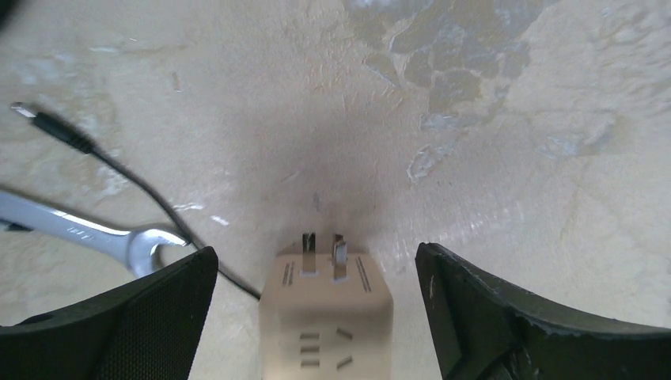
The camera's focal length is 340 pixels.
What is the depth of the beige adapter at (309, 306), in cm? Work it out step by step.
Real size ≈ 5.5 cm
Endpoints: (259, 306), (392, 306)
Size in the image = 392 − 259 = 133 px
Distance from the camera = focal length × real size ÷ size in the image = 340 × 5.5 ÷ 133 = 14.1 cm
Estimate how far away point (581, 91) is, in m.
0.184
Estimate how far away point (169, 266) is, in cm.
11.1
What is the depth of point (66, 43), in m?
0.160
